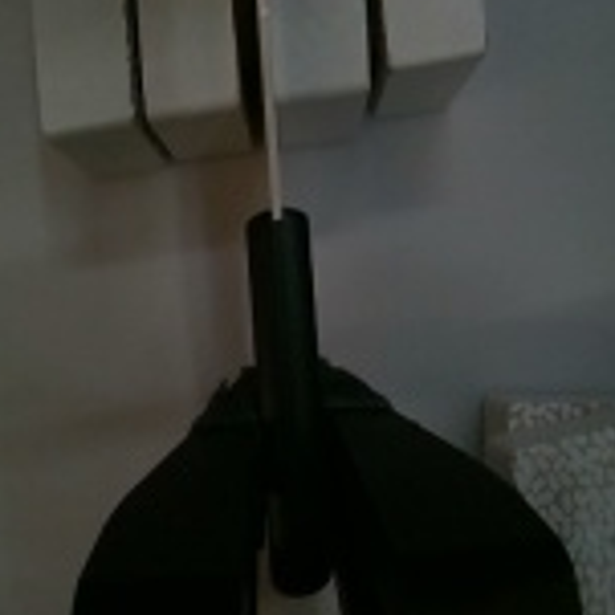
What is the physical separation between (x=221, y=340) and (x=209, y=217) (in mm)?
22

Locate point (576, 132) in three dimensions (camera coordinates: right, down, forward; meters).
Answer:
(0.062, -0.030, 0.154)

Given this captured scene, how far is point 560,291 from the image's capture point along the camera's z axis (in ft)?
0.501

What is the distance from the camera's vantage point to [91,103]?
0.391ft

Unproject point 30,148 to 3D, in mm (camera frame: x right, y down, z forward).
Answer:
(-68, -29, 151)

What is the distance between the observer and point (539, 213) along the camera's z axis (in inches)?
6.03

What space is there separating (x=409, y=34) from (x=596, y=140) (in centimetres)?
5.9

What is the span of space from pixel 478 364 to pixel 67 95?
10.0cm

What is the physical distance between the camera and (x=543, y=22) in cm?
15.4

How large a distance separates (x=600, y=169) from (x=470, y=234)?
0.105 feet

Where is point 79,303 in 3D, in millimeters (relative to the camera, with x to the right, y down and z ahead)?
(-55, -1, 150)

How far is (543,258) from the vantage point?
153 millimetres

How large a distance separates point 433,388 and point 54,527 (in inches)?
3.69

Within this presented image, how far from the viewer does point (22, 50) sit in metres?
0.152

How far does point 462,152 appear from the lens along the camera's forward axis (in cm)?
15.3

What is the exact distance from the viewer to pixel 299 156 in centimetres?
15.3

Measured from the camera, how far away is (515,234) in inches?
6.02

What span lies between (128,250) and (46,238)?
0.80 inches
